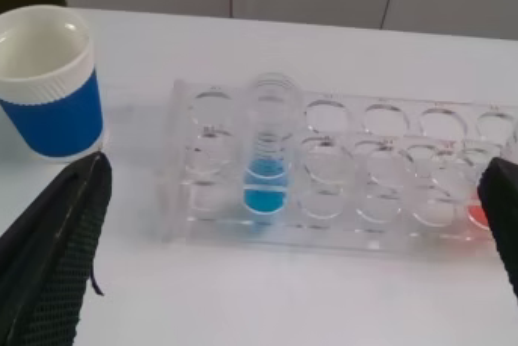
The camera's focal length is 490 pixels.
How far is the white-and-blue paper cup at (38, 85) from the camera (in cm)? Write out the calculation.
Real size ≈ 6.5 cm
Edge pixels: (0, 103), (92, 62)
Size in the image = sqrt((92 - 0)^2 + (103 - 62)^2) = 101 px
Distance from the camera = focal length * real size / size in the image = 490 * 6.5 / 101 = 31.5 cm
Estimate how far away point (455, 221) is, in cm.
32.0
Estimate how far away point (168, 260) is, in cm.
32.1
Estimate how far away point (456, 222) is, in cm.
32.3
